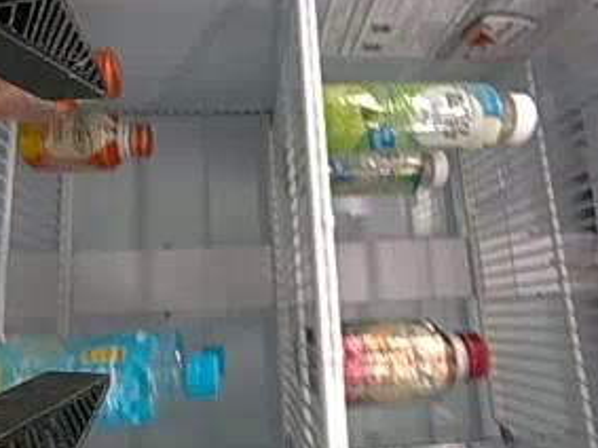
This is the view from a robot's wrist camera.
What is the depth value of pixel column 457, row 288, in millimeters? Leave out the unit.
648
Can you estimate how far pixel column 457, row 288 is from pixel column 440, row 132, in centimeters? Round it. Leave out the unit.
36
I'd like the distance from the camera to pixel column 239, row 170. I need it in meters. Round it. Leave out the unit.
0.66
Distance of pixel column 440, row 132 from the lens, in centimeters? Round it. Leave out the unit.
35
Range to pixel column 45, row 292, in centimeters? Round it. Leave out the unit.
57
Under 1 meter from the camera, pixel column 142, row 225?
yes
